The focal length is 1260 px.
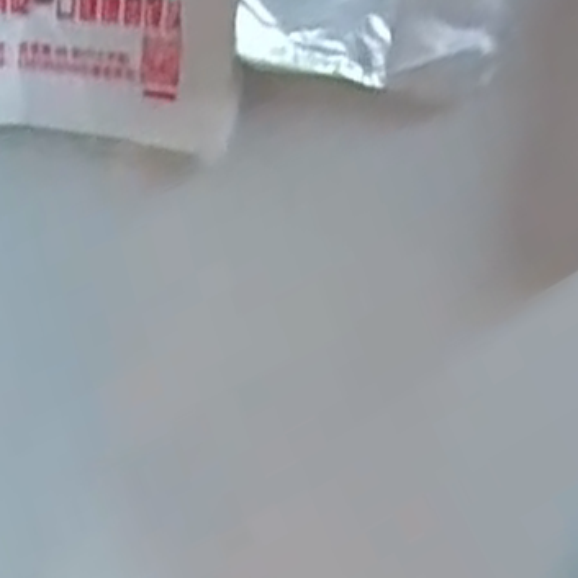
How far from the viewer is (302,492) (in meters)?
1.17

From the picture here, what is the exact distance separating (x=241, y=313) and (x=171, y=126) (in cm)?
19.3

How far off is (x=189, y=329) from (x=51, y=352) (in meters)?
0.15

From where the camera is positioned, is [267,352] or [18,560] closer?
[267,352]

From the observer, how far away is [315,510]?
1174 mm

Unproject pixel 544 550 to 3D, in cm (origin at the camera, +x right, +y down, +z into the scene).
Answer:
(32.6, 33.8, 167.3)

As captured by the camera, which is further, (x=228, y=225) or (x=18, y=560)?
(x=18, y=560)

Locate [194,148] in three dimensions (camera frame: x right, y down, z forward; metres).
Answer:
(-0.078, -0.115, 1.025)

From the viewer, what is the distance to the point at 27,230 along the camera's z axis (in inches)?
45.62

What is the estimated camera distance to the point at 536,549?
5.521 ft

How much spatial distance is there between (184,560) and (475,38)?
59.0cm

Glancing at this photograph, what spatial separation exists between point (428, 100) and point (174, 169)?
23.7 centimetres

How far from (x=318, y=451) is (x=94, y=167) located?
32.6 cm

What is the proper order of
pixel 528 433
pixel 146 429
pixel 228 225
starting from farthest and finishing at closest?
1. pixel 528 433
2. pixel 146 429
3. pixel 228 225

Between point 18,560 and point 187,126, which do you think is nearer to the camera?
point 187,126

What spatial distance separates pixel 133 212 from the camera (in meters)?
1.12

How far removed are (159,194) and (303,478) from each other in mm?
294

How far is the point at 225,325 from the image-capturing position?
1137mm

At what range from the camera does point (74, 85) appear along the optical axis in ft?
3.36

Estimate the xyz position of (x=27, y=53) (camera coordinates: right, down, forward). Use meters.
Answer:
(-0.214, -0.193, 1.014)

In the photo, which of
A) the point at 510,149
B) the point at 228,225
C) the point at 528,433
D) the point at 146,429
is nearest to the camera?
the point at 510,149

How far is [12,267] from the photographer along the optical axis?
1.18 m

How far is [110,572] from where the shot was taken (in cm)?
124.6
